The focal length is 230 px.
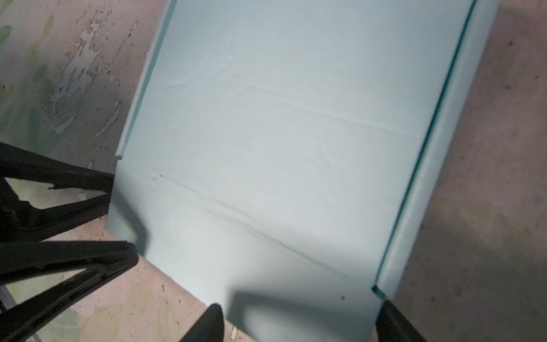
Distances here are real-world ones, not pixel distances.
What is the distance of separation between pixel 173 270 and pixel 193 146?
57 mm

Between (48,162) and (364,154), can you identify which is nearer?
(364,154)

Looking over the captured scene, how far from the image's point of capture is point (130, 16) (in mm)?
233

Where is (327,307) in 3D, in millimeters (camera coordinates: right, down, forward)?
(19, 46, 81)

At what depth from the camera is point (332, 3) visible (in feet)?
0.32

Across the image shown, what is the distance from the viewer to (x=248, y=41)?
4.49 inches

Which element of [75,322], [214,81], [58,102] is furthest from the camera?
[58,102]

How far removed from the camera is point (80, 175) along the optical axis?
5.62 inches

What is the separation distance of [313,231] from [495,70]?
110mm

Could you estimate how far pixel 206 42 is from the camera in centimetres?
12.6

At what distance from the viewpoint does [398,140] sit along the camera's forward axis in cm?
7.7

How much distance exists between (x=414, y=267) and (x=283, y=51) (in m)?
0.11

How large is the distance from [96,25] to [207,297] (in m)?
0.28

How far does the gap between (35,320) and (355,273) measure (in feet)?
0.46

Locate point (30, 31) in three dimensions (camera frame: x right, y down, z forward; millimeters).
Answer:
(-288, -155, 318)

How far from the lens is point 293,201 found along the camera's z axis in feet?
0.30

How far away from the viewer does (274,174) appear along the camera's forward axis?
0.319ft

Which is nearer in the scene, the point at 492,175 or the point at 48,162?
the point at 492,175

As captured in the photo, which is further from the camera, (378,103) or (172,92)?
(172,92)

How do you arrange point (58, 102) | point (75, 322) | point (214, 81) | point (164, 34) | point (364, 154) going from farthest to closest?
point (58, 102) > point (75, 322) > point (164, 34) > point (214, 81) > point (364, 154)

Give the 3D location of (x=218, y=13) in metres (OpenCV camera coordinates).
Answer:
(-0.027, -0.075, 0.125)

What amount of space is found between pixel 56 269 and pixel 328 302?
11.4 cm

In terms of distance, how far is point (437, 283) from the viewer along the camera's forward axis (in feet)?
0.32
